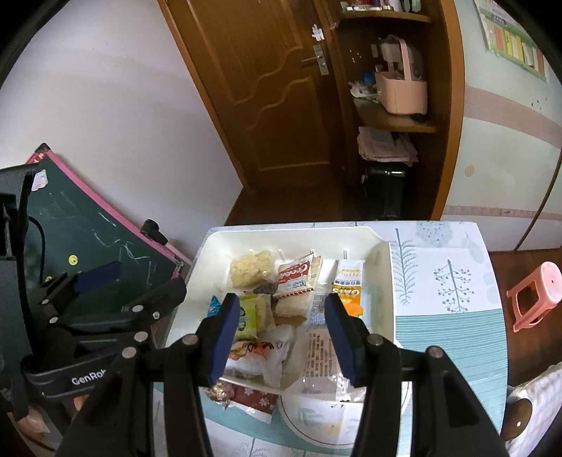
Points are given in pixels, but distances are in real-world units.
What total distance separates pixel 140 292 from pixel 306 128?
4.142 feet

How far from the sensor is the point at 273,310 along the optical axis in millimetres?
331

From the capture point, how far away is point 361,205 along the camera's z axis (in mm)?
1325

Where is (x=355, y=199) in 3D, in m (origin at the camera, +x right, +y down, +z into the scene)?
(0.499, -0.290, 1.373)

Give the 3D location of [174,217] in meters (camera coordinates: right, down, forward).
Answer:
(-0.568, -0.129, 1.036)

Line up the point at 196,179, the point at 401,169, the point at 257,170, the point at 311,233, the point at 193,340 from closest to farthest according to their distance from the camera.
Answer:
the point at 193,340 → the point at 311,233 → the point at 401,169 → the point at 196,179 → the point at 257,170

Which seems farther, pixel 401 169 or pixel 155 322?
pixel 401 169

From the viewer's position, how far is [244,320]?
302 millimetres

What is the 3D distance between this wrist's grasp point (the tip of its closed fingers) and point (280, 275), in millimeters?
230

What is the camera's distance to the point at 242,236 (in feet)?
1.26

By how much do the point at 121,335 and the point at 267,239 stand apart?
1.018ft

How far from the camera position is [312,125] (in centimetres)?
120.8

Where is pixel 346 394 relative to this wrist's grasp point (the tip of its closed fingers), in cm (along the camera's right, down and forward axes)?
(6.6, 12.3, 4.7)

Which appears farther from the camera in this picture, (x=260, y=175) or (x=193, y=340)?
(x=260, y=175)

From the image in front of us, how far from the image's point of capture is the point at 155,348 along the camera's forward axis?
0.246 ft

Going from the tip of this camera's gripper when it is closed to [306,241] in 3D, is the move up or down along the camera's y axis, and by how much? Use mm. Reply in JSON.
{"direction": "up", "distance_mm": 37}

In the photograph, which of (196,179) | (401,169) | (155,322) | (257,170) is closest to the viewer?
(155,322)

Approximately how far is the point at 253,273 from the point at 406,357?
33.3cm

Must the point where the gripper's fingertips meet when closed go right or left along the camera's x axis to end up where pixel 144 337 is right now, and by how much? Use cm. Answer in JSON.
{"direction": "left", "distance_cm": 6.2}

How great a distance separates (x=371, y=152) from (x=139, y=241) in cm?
102.8

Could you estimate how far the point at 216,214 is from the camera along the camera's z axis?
4.572 feet

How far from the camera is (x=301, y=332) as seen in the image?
29.5 cm

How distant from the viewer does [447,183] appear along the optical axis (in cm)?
61.9

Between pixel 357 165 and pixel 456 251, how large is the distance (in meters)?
1.15

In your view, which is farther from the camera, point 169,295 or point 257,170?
point 257,170

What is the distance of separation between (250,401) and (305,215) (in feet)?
4.08

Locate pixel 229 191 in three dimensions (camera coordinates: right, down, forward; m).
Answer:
(-0.384, -0.376, 1.534)
